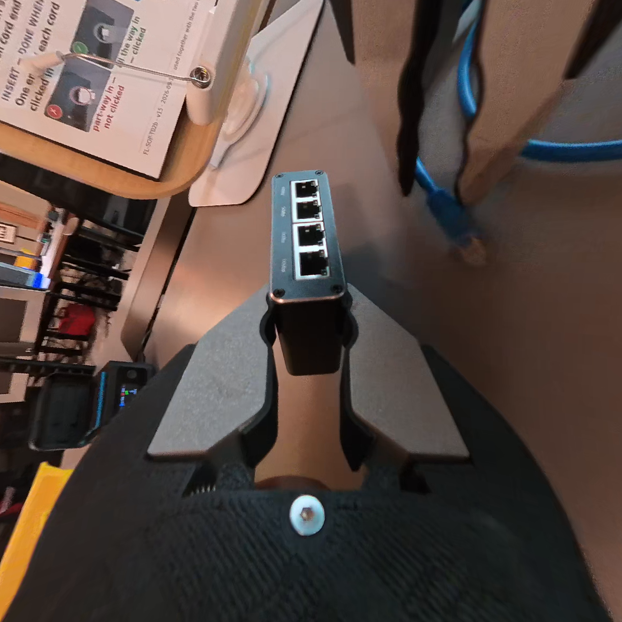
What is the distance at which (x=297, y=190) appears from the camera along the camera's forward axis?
0.139 metres

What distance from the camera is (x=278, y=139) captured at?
0.280 m

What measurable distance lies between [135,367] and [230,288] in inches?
5.83

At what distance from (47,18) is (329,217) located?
0.207m

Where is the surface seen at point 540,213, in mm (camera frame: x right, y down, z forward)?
(97, -42, 124)

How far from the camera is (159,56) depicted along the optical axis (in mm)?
179

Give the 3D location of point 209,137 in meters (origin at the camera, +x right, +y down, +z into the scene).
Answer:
(-0.069, -0.117, 0.195)

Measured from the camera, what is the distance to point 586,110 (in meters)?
0.122

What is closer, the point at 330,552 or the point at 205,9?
the point at 330,552

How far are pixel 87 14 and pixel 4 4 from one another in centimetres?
3.9

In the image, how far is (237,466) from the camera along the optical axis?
2.36 inches

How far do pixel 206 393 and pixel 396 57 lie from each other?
0.422ft

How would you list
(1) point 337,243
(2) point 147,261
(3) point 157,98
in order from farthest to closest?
(2) point 147,261 → (3) point 157,98 → (1) point 337,243

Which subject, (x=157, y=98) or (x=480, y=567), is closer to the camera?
(x=480, y=567)

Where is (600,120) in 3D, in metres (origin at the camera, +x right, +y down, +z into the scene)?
(0.117, -0.077, 0.118)

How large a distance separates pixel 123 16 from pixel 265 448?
0.257 meters

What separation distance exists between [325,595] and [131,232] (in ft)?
5.840

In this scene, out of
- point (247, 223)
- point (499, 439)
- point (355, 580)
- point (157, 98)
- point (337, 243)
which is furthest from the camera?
point (247, 223)

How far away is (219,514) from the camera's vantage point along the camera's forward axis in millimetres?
49

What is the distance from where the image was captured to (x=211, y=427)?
68 mm

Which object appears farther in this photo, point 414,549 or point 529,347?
point 529,347

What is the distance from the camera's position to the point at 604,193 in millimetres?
112

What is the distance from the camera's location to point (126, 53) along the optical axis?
0.577ft
